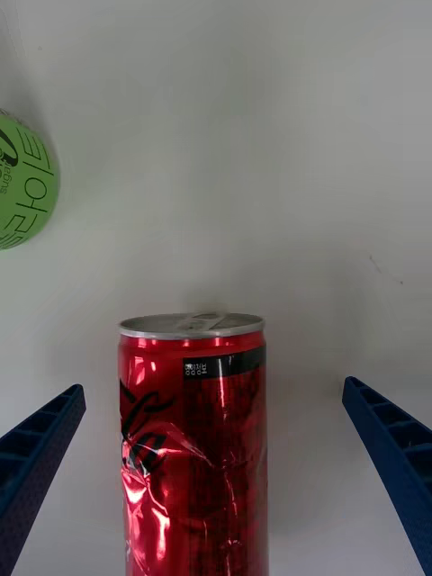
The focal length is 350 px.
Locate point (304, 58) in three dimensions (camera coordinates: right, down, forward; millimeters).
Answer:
(37, -94, 143)

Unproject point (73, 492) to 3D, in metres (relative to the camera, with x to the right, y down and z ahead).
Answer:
(-0.069, 0.100, 0.171)

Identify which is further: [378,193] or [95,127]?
[95,127]

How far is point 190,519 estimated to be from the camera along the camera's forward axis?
0.345ft

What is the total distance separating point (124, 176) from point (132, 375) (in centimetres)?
9.4

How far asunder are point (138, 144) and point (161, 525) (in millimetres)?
147

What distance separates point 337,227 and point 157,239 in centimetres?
7.7

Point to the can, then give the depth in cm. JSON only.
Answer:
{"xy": [193, 441], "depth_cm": 10.4}

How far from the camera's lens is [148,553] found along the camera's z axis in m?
0.109

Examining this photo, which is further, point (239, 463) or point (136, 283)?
point (136, 283)

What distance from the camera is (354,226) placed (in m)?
0.141

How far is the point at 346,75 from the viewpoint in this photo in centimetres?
14.0

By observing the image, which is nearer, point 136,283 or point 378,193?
point 378,193

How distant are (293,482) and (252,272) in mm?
92

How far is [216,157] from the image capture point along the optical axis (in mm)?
151

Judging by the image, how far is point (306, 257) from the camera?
14.5 cm

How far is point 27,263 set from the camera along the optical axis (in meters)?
0.171

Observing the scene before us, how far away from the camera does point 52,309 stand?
169 mm
